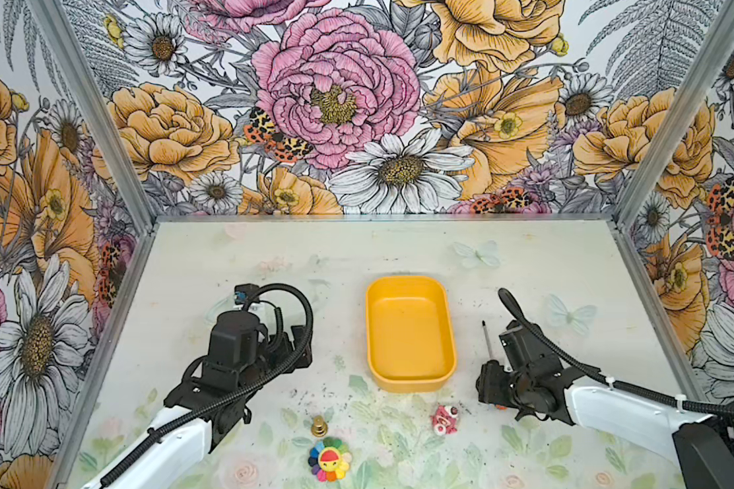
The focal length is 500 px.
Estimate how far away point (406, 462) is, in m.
0.863
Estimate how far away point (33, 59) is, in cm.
85.5
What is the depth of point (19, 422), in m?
0.821
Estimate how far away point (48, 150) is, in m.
0.899
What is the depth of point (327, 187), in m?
1.215
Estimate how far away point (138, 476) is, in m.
0.492
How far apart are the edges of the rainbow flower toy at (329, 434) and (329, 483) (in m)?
0.078
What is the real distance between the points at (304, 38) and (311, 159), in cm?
27.6
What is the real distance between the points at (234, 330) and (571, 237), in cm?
89.8
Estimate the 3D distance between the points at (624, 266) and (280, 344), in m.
0.851
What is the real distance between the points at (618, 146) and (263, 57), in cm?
79.2
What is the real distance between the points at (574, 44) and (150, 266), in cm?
100.3
